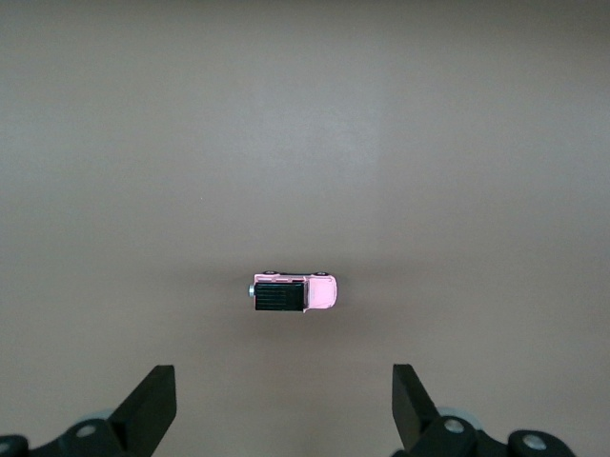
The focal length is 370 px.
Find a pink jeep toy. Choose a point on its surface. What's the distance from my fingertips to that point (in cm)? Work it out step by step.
Where the fingertips would meet: at (284, 372), depth ≈ 16.4 cm
Pink jeep toy: at (276, 290), depth ≈ 53.8 cm
Forward = object depth - fingertip depth = 53.8 - 16.4 = 37.4 cm
Right of the fingertips ≈ -3.5 cm
Down from the fingertips ≈ 2.2 cm
Straight-line distance = √(forward² + right² + down²) = √(37.4² + (-3.5)² + 2.2²) = 37.6 cm
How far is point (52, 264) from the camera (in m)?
0.585
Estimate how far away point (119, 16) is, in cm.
54.9
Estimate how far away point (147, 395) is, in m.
0.130
